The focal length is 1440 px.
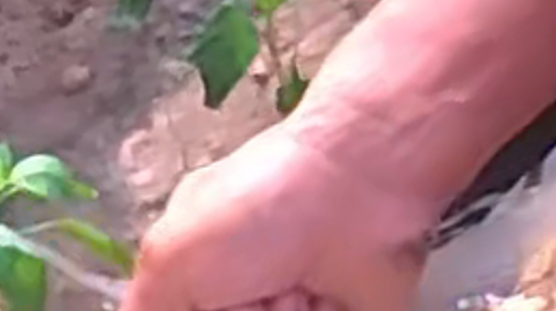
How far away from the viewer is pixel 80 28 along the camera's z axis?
1615 millimetres

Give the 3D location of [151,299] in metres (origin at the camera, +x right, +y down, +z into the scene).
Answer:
(-0.043, 0.049, 0.496)

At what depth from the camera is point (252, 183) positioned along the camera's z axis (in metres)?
0.494

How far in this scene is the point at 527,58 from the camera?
49.8 centimetres

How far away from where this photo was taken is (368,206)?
493 millimetres

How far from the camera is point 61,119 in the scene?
1.653m

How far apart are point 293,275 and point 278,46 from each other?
4.052 ft

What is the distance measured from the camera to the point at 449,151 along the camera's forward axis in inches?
19.46

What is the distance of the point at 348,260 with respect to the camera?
0.501 meters

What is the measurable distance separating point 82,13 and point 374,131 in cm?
115.4

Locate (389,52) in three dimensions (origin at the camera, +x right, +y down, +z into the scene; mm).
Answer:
(38, -35, 497)

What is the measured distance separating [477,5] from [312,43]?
1241 millimetres

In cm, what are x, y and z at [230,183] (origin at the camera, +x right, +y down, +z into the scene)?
(-1.6, 1.0, 49.6)

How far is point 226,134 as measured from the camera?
66.47 inches

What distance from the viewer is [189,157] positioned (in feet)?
5.520
